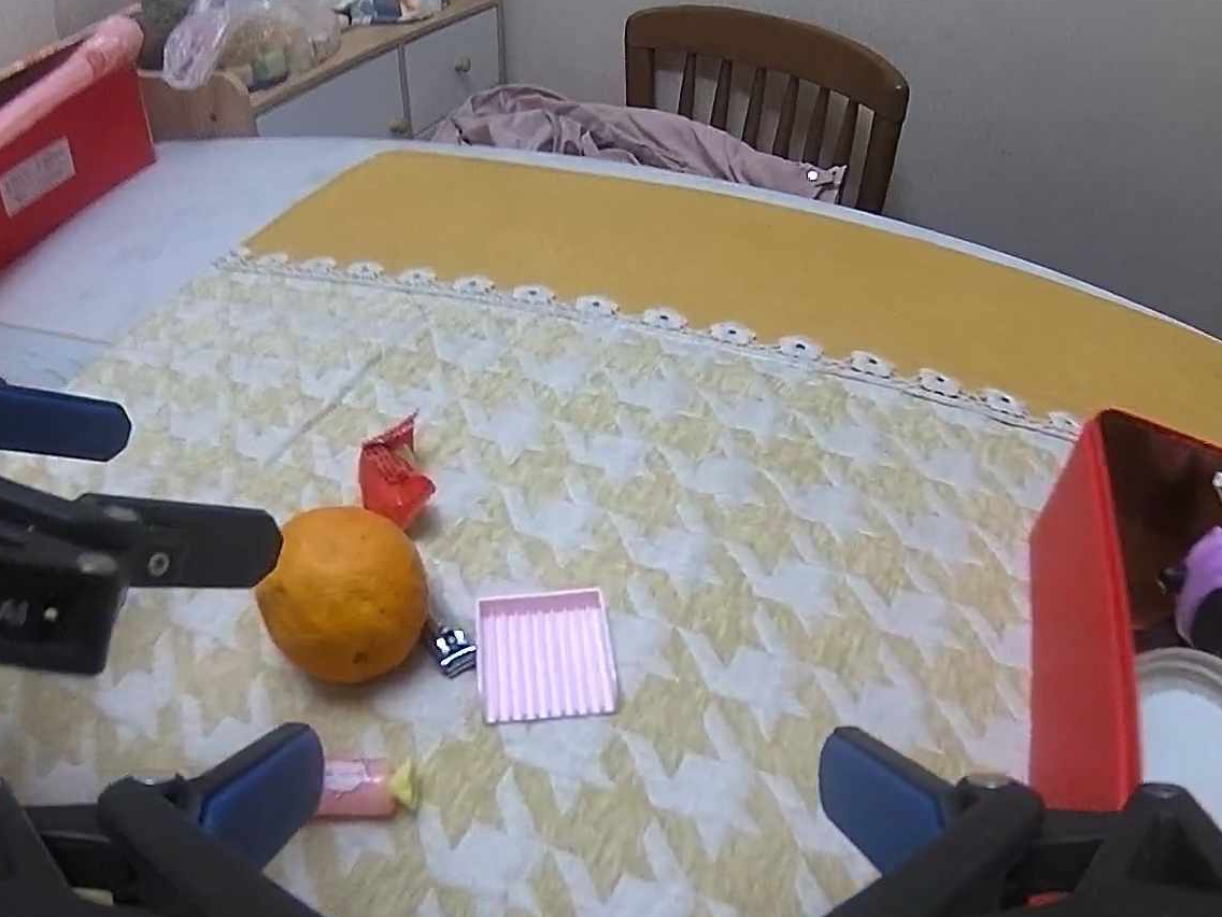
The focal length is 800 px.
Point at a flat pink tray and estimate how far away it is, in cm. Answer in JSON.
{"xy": [551, 658], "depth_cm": 25.9}
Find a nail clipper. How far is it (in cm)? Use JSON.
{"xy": [454, 649], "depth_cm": 25.5}
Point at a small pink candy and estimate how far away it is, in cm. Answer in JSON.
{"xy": [363, 787], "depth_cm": 21.4}
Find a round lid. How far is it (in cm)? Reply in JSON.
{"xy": [1207, 738], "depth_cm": 18.3}
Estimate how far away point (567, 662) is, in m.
0.258
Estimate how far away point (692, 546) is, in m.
0.293
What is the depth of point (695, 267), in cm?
43.2
